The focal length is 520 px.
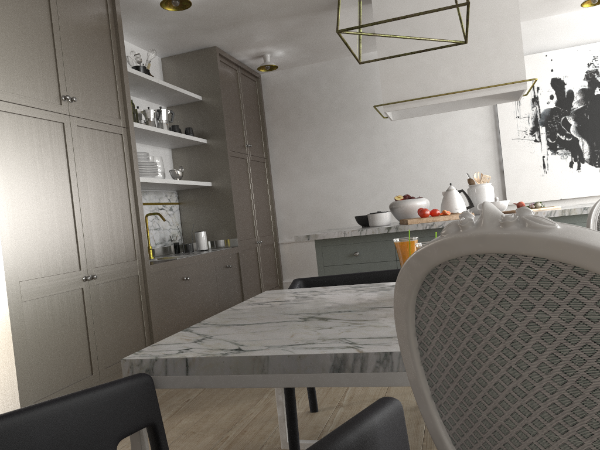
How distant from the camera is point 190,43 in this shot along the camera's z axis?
430cm

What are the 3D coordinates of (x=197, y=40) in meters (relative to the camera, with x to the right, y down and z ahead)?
(-0.84, -1.51, 4.26)

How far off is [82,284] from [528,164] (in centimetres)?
387

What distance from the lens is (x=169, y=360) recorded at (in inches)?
41.6

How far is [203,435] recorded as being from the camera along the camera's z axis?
6.94 ft

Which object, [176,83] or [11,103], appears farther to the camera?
[176,83]

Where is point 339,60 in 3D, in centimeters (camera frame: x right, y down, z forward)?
(39, -164, 519)

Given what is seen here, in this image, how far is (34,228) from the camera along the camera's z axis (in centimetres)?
238

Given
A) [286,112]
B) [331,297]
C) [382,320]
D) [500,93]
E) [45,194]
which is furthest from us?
[286,112]

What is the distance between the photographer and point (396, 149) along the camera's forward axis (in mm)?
5065

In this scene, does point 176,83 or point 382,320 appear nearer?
point 382,320

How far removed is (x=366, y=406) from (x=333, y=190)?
3235 millimetres

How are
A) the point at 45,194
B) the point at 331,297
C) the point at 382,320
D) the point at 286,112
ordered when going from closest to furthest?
the point at 382,320 < the point at 331,297 < the point at 45,194 < the point at 286,112

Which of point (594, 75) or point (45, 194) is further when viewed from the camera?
point (594, 75)

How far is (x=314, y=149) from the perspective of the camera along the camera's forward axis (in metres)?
5.30

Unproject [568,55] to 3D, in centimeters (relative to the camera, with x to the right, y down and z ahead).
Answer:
(236, -149, 456)

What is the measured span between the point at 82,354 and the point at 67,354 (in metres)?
0.11

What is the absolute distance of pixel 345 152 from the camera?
5207mm

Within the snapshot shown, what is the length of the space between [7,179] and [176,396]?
4.29 feet

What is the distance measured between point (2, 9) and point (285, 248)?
354cm

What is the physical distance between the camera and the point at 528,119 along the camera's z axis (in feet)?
15.3

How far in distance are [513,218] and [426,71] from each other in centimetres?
321

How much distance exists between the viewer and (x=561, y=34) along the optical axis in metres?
4.60
